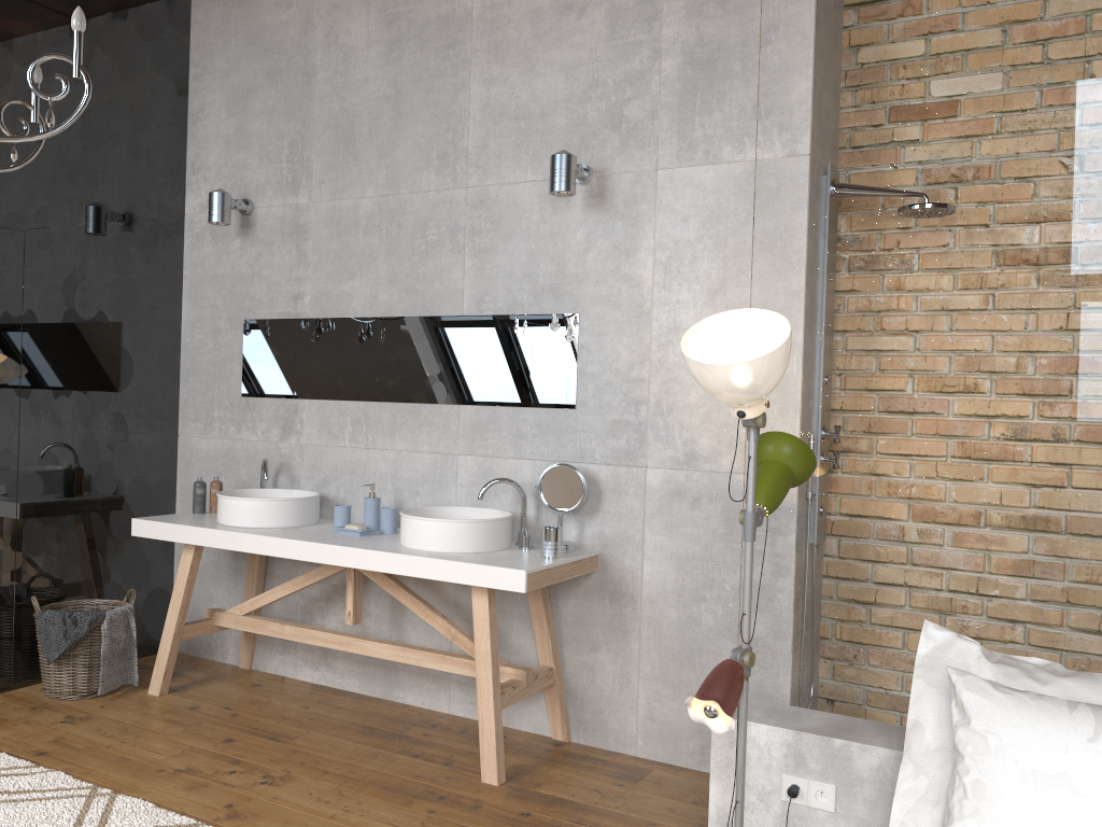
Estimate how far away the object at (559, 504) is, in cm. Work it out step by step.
Opposite edges: (538, 481), (566, 551)
True size ≈ 29.1 cm
Size in pixels = √((566 - 538)² + (551 - 481)²) = 75 px
Focal length ≈ 950 px
Distance = focal length × true size / size in pixels = 950 × 29.1 / 75 = 368.6 cm
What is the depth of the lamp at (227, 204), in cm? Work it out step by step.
Opposite edges: (208, 207), (253, 207)
True size ≈ 21.8 cm
Size in pixels = 253 - 208 = 45 px
Distance = focal length × true size / size in pixels = 950 × 21.8 / 45 = 460.2 cm
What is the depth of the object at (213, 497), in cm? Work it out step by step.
Opposite edges: (216, 477), (215, 513)
True size ≈ 17.1 cm
Size in pixels = √((216 - 215)² + (513 - 477)²) = 36 px
Distance = focal length × true size / size in pixels = 950 × 17.1 / 36 = 451.3 cm
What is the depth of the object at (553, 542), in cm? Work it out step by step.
Opposite edges: (551, 525), (551, 559)
True size ≈ 12.6 cm
Size in pixels = 559 - 525 = 34 px
Distance = focal length × true size / size in pixels = 950 × 12.6 / 34 = 352.1 cm
